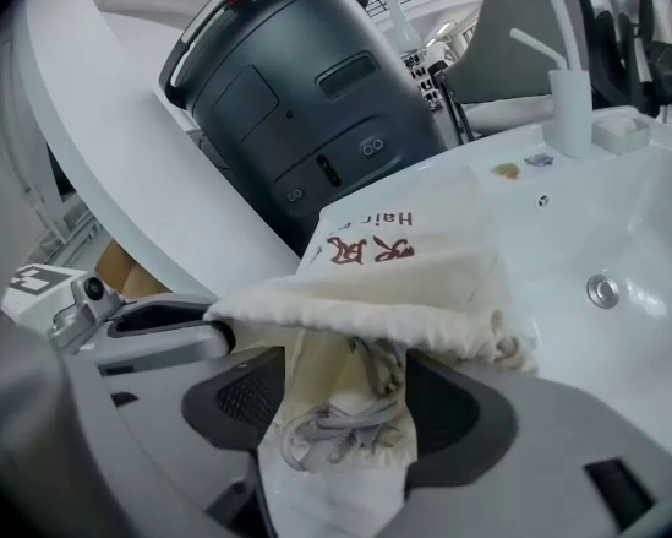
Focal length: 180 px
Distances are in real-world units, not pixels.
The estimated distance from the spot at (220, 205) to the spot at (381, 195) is 362 millimetres.
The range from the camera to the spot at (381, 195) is 280 millimetres.
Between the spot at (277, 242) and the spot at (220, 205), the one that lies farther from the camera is the spot at (277, 242).
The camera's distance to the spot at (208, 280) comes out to 334 millimetres.
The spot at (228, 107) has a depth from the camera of 317 millimetres.
